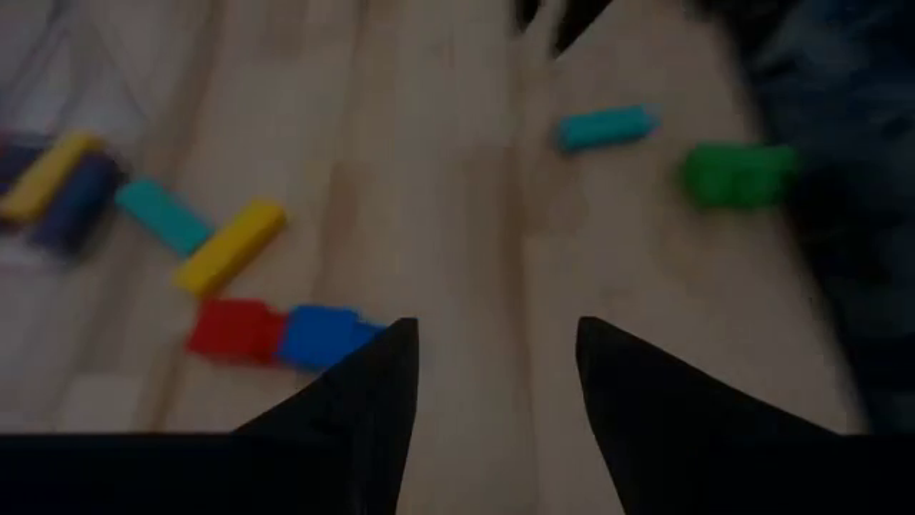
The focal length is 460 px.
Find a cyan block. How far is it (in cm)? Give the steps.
Pixel: (145, 199)
Endpoints: (151, 230), (177, 199)
Size in the image = sqrt((177 - 151)^2 + (230 - 199)^2) = 40 px
Real size ≈ 2.6 cm
Distance = focal length * real size / size in the image = 460 * 2.6 / 40 = 29.9 cm
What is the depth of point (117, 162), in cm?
33.3
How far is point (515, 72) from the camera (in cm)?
39.8
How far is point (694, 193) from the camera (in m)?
0.335
